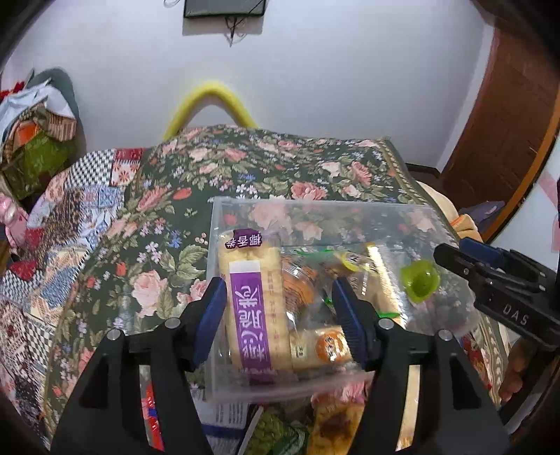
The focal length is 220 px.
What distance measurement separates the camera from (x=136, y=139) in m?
1.026

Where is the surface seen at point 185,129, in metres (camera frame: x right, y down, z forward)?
(-0.554, -0.569, 1.081)

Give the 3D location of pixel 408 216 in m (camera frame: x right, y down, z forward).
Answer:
(0.149, -0.012, 0.220)

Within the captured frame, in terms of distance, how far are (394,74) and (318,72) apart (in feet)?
1.823

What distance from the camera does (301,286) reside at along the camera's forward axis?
0.170m

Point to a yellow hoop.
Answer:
[210, 105]

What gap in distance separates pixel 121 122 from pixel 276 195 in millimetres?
1260

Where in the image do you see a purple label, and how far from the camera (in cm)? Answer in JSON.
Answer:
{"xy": [254, 304], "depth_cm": 13.5}

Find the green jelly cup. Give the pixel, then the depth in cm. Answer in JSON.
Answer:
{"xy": [420, 281], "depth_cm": 19.2}

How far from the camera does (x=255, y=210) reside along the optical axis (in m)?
0.186

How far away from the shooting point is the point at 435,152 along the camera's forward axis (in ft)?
5.342

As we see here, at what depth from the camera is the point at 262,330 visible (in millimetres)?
132

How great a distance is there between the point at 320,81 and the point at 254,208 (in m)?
1.221

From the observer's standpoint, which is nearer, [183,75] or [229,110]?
[183,75]

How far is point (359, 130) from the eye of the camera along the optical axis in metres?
1.355

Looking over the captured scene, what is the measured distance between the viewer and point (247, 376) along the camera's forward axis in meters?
0.125

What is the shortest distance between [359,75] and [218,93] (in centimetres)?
84.9

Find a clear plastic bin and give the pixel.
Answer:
[317, 210]

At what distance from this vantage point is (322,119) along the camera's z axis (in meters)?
1.250

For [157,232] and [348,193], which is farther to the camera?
[348,193]

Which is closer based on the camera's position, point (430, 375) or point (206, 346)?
point (430, 375)
